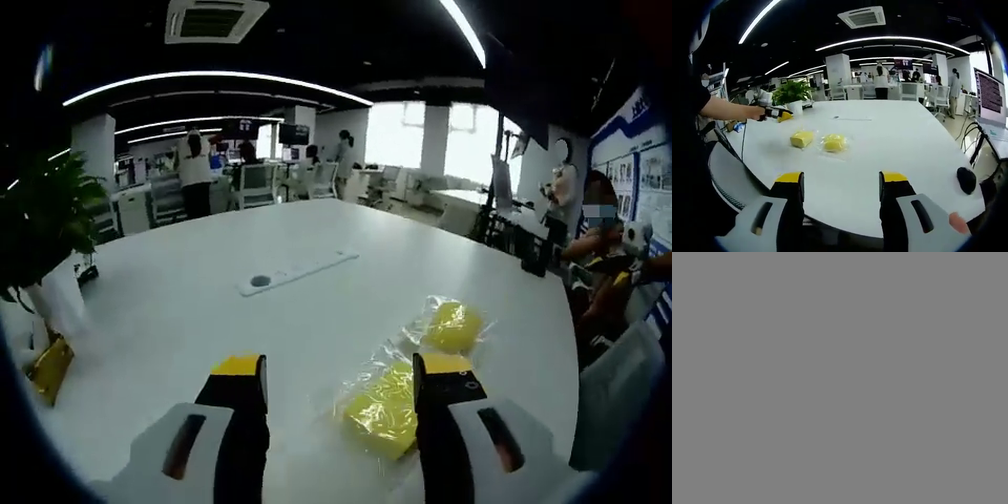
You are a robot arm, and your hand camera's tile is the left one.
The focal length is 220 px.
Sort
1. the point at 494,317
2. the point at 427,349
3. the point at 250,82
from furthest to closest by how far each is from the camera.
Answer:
the point at 250,82 → the point at 494,317 → the point at 427,349

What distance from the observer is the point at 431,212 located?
4.497 metres

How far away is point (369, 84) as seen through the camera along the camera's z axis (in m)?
3.885

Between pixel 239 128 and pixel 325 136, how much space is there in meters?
4.070

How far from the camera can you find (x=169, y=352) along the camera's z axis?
21.6cm

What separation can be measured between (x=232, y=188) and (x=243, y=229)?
2.342m

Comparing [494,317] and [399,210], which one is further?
[399,210]

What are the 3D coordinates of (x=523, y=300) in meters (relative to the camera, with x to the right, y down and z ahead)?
(0.427, 0.112, 0.379)

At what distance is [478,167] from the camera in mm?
3696

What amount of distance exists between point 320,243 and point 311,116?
661.0 centimetres

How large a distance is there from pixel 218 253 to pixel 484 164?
4836 mm

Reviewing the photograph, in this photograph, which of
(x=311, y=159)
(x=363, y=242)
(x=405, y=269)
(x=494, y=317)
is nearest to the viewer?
(x=494, y=317)

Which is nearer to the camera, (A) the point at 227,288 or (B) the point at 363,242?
(A) the point at 227,288

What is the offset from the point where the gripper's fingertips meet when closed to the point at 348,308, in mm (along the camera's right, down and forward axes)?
(15, 43, 235)

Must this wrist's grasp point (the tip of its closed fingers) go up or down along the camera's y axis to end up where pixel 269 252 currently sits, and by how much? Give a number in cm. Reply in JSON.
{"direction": "up", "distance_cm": 4.8}

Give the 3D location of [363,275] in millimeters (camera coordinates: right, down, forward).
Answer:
(46, 50, 459)

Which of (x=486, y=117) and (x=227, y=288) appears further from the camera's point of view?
(x=486, y=117)

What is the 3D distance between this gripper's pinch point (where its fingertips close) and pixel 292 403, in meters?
0.142

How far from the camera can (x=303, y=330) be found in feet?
0.997

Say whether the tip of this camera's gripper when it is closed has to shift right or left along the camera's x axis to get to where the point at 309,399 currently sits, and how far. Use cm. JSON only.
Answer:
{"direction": "left", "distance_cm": 3.1}

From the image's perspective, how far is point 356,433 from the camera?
0.542 feet

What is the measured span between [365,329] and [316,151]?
3.185 m

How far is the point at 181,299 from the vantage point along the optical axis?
12.77 inches

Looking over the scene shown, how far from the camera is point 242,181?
2234mm

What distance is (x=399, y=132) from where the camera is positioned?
4.725 meters

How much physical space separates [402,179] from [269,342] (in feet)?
17.066

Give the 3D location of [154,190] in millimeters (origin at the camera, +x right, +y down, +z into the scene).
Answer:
(-2352, -774, 1996)
